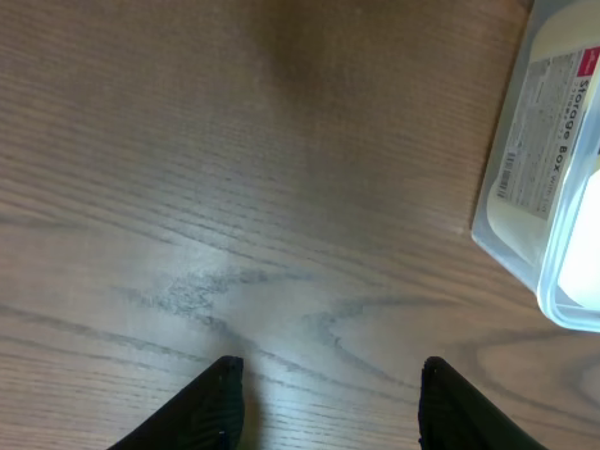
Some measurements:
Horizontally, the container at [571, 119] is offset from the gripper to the right.
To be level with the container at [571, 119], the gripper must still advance 119 mm.
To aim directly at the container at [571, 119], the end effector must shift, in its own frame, up.
